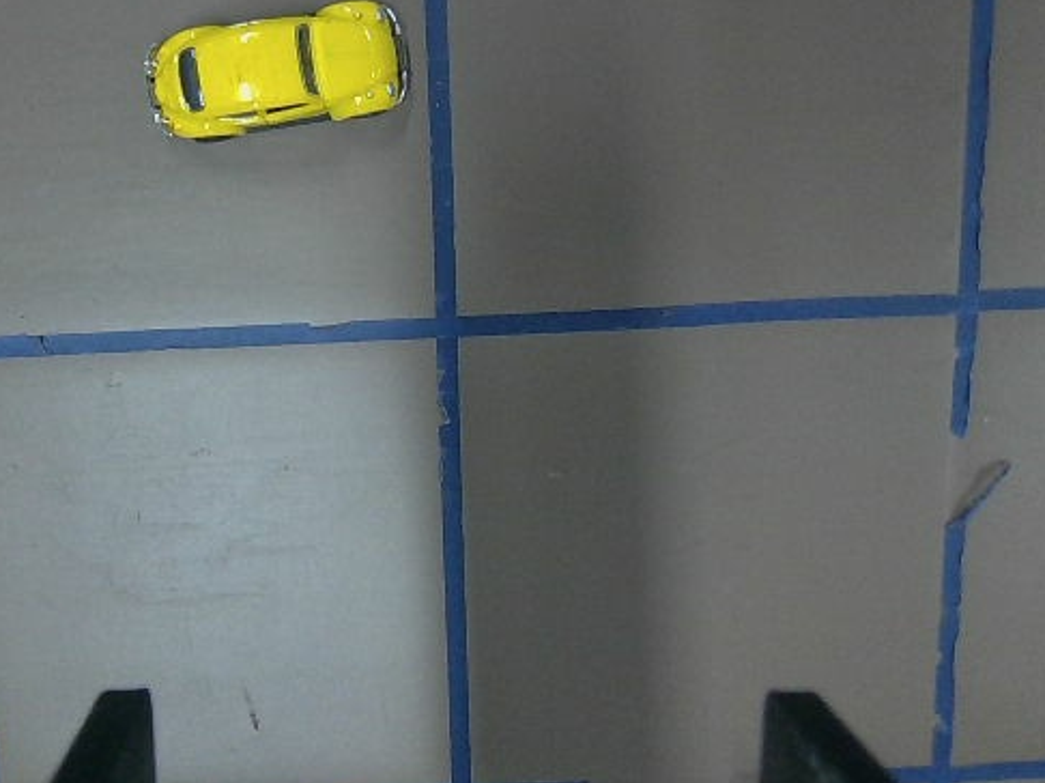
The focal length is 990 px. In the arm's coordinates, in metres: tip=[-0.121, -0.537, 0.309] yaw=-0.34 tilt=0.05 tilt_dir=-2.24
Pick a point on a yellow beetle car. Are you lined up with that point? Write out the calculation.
Yellow beetle car: pixel (222, 82)
Going straight down, the gripper lands at: (411, 373)
Gap right in the image ≈ -0.080 m
Gap up in the image ≈ 0.131 m
Image right, in the arm's axes = (cos(yaw), sin(yaw)) = (cos(-0.34), sin(-0.34)) = (0.943, -0.333)
Image up, in the arm's axes = (-sin(yaw), cos(yaw)) = (0.333, 0.943)
Move = gap right × image right + gap up × image up = -0.080 × (0.943, -0.333) + 0.131 × (0.333, 0.943) = (-0.032, 0.150) m
Target = tip + move = (-0.121, -0.537) + (-0.032, 0.150) = (-0.153, -0.387) m
Distance to move = √((-0.032)² + 0.150²) = 0.153 m
Lined up (within 0.02 m)? 0.153 ≥ 0.02, so no
